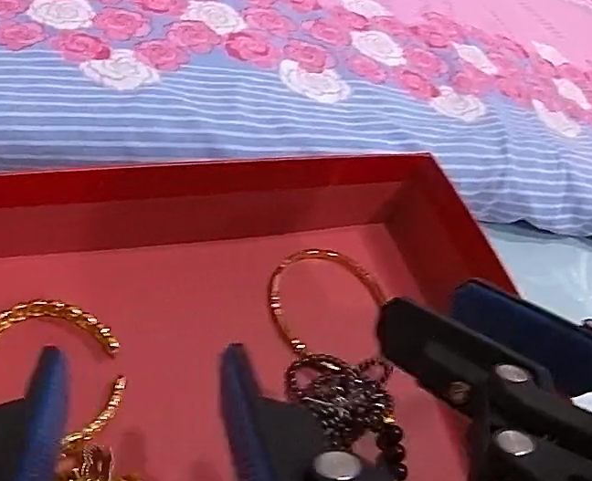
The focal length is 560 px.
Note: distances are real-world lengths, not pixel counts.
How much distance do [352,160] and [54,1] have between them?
193 millimetres

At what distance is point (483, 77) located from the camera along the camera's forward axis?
1.212ft

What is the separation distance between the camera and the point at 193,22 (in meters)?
0.30

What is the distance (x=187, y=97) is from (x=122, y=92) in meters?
0.03

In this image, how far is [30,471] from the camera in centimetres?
7.7

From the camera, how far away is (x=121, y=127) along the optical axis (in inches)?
9.24

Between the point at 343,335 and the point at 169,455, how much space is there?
0.09 m

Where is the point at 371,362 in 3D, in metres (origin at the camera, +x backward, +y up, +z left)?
(-0.233, -0.051, -0.033)

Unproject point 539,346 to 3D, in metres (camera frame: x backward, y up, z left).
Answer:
(-0.153, -0.031, -0.073)

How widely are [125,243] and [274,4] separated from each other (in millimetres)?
203

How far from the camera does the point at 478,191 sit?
0.29 meters

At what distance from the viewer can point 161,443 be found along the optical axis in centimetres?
18.6

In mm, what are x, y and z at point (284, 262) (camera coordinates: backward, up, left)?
(-251, -10, 5)

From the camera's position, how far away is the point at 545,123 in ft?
1.18

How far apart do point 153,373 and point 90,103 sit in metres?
0.12

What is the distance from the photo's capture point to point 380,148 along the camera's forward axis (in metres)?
0.27

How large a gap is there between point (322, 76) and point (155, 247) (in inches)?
5.53

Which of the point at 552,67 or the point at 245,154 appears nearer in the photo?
the point at 245,154

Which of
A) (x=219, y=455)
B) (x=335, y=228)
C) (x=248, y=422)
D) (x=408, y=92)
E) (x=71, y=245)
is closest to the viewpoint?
(x=248, y=422)

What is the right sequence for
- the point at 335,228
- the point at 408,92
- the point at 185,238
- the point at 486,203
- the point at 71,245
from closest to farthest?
the point at 71,245
the point at 185,238
the point at 335,228
the point at 486,203
the point at 408,92

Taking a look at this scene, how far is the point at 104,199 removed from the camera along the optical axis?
205mm

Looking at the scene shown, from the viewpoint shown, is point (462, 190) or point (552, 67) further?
point (552, 67)

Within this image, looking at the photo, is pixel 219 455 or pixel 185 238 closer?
pixel 219 455
